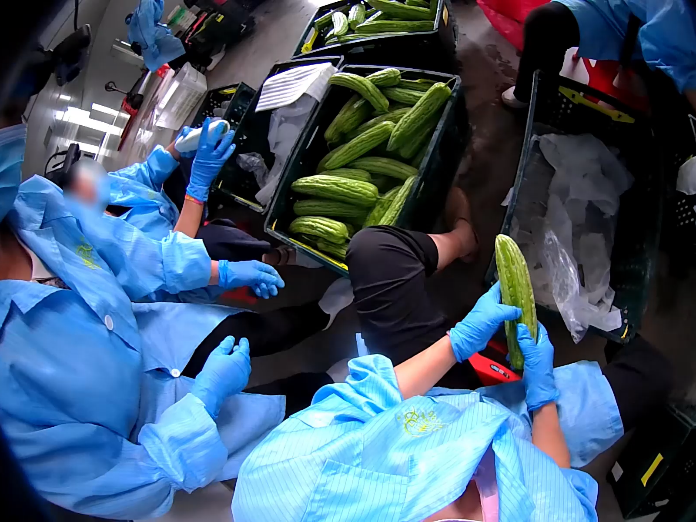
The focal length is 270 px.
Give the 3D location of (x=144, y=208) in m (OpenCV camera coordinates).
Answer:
(-0.638, -0.160, 0.643)

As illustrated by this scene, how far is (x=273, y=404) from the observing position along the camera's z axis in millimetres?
608

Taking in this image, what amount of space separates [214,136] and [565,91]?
0.907 meters

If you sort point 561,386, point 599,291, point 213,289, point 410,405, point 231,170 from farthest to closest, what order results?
point 231,170
point 213,289
point 599,291
point 561,386
point 410,405

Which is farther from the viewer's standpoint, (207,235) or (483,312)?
(207,235)

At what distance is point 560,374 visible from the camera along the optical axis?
367 mm

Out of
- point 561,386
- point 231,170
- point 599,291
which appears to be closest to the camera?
point 561,386

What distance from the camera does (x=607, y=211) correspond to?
52.2cm

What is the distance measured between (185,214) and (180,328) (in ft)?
0.913

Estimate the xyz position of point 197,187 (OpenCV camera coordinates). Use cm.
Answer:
(-38.2, -18.2, 58.1)

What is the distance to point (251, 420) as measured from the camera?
1.687 ft

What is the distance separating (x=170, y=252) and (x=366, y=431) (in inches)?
18.82

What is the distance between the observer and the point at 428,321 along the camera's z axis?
1.449 ft

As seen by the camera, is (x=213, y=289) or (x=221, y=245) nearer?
(x=221, y=245)

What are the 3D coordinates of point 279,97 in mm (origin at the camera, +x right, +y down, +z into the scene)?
(-268, -597, 832)

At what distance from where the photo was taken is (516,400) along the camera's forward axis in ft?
1.263

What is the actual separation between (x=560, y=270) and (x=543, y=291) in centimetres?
17.5

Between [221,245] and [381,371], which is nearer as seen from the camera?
[381,371]

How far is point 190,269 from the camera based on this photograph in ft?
1.593

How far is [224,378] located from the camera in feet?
1.172

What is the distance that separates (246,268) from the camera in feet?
1.837

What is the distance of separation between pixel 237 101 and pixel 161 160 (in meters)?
0.548

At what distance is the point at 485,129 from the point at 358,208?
1.845 ft
